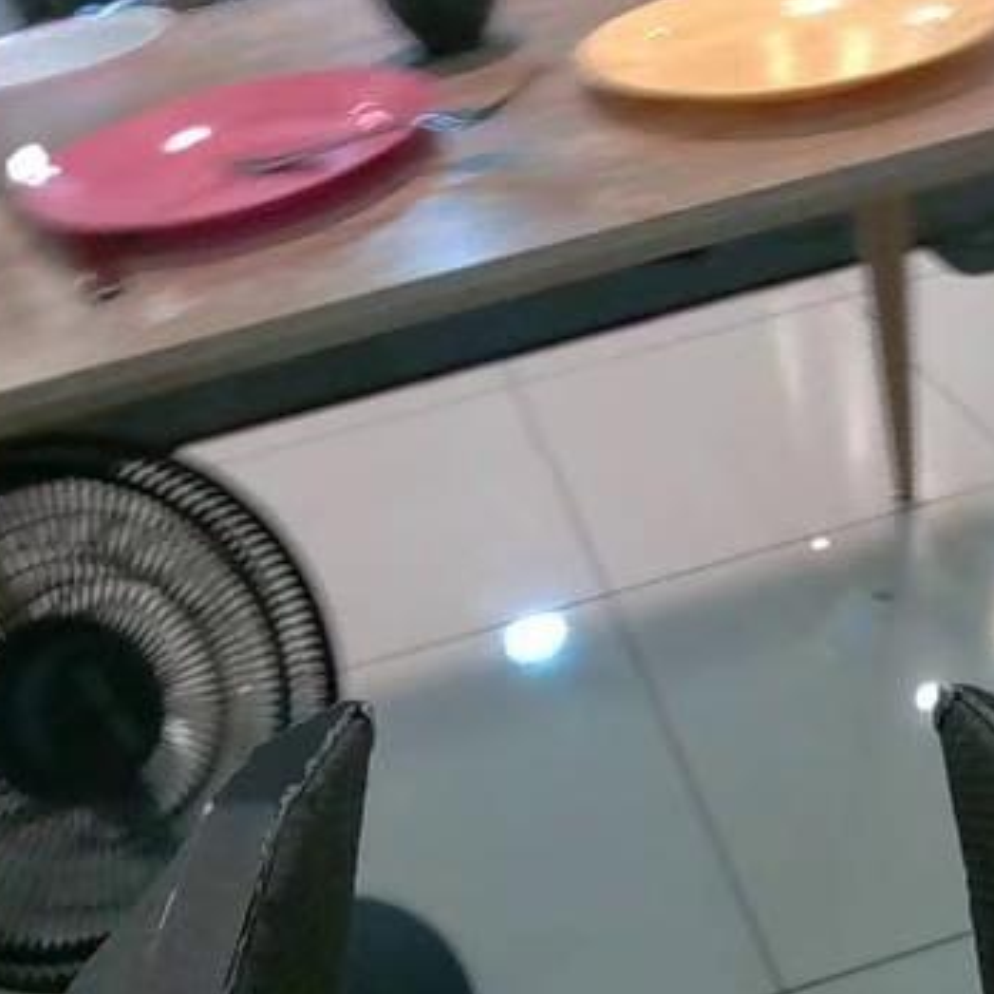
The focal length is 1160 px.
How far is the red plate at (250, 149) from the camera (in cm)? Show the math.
True span ≈ 21.6 cm
Edges: (25, 210), (430, 102)
Span in the image = √((430 - 25)² + (210 - 102)²) = 419 px
Distance = focal length × true span / span in the image = 1160 × 21.6 / 419 = 59.8 cm
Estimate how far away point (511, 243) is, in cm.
50.2
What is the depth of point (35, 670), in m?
0.71
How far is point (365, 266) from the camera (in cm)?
51.1
